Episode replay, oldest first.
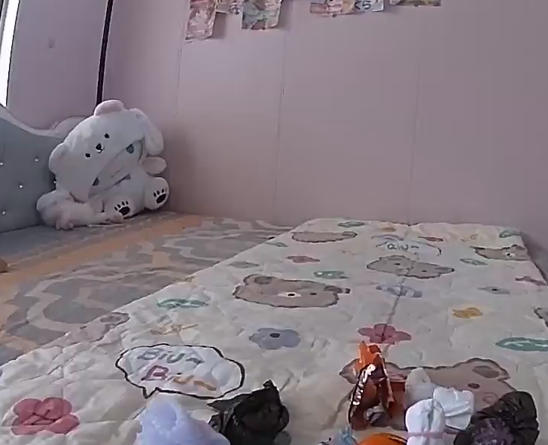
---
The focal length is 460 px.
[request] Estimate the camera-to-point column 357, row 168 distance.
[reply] 6.3 feet
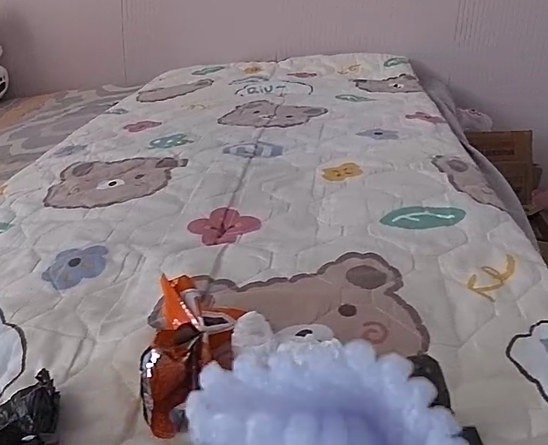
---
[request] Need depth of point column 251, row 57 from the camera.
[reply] 5.3 feet
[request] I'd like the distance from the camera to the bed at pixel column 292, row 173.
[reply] 2.2 feet
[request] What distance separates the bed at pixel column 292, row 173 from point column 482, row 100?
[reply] 3.7 feet
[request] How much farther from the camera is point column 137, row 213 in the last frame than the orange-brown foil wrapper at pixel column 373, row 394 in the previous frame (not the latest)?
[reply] 0.5 feet
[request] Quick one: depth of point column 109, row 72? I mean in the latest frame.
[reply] 5.7 feet
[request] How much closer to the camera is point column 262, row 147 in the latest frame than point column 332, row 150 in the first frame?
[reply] 3.8 feet
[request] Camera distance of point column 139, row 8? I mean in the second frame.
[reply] 5.2 feet
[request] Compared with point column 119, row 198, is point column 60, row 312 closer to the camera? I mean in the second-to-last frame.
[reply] yes
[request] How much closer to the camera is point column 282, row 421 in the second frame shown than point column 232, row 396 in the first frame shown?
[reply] 1.4 feet
